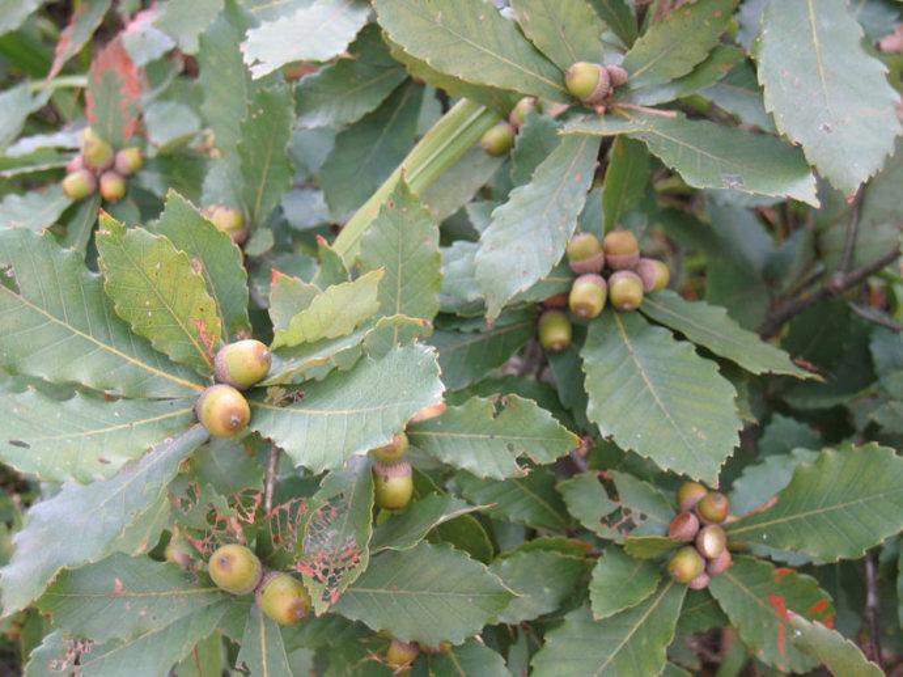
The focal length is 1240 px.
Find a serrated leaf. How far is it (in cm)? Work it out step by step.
Location: (713, 153)
Edge pixels: (569, 125), (813, 182)
Size in the image = sqrt((813 - 569)**2 + (182 - 125)**2) = 251 px
True size ~ 8.2 cm
Distance = focal length * true size / size in the image = 1240 * 8.2 / 251 = 40.5 cm
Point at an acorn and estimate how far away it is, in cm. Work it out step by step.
Location: (223, 410)
Edge pixels: (200, 394), (244, 426)
Size in the image = sqrt((244 - 200)**2 + (426 - 394)**2) = 54 px
True size ~ 1.5 cm
Distance = focal length * true size / size in the image = 1240 * 1.5 / 54 = 34.4 cm
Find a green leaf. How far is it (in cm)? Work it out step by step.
Location: (352, 409)
Edge pixels: (275, 441), (437, 371)
Size in the image = sqrt((437 - 275)**2 + (441 - 371)**2) = 176 px
True size ~ 5.0 cm
Distance = focal length * true size / size in the image = 1240 * 5.0 / 176 = 35.2 cm
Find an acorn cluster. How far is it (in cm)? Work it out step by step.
Location: (601, 283)
Edge pixels: (539, 333), (639, 252)
Size in the image = sqrt((639 - 539)**2 + (333 - 252)**2) = 129 px
True size ~ 4.6 cm
Distance = focal length * true size / size in the image = 1240 * 4.6 / 129 = 44.2 cm
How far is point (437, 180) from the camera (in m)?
0.493
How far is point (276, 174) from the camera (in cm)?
46.6
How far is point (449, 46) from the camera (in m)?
0.404
